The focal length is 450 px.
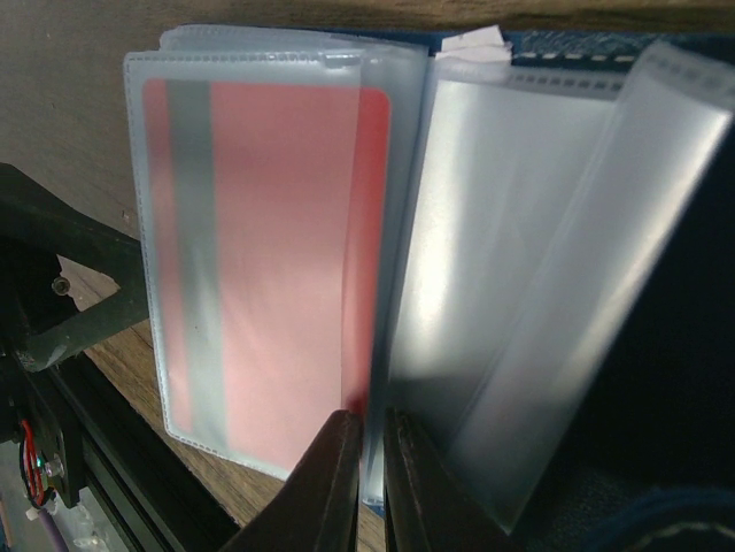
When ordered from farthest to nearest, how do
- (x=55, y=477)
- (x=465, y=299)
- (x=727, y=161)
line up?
(x=55, y=477), (x=465, y=299), (x=727, y=161)

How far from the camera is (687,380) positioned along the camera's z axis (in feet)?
0.203

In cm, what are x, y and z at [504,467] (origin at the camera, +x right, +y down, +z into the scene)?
(2.5, 3.4, 7.8)

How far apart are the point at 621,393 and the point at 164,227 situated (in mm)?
93

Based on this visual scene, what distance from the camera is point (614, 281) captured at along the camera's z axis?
6.3 cm

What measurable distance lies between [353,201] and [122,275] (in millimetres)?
72

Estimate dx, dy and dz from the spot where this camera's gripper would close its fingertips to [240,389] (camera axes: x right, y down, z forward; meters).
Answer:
(-0.030, -0.008, 0.009)

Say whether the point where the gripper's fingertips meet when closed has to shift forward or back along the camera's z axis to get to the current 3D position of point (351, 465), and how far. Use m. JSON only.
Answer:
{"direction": "back", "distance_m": 0.020}

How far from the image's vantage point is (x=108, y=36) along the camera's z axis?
15.6cm

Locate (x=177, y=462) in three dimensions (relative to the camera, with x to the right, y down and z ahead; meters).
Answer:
(-0.091, 0.090, 0.215)

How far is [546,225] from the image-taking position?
6.6 centimetres

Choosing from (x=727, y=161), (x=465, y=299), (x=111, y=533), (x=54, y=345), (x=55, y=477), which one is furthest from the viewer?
(x=55, y=477)

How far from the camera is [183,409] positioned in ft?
0.373

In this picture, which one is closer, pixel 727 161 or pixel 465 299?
pixel 727 161

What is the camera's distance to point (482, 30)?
0.068 m

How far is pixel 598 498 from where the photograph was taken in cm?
7.3

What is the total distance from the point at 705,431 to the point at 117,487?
0.881 feet

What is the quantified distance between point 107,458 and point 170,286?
0.203m

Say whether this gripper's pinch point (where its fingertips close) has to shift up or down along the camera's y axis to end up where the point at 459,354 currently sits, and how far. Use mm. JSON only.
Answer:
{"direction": "up", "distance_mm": 21}

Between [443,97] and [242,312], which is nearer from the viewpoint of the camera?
[443,97]

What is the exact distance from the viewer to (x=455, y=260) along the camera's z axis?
0.240 feet

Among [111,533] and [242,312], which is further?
[111,533]

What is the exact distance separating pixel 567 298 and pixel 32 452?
15.01 inches

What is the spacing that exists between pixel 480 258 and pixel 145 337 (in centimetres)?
15.8

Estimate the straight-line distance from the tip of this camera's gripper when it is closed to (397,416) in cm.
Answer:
1.1

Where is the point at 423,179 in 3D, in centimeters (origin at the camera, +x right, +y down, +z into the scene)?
(0.9, -1.5, 7.3)

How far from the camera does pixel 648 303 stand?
62 mm
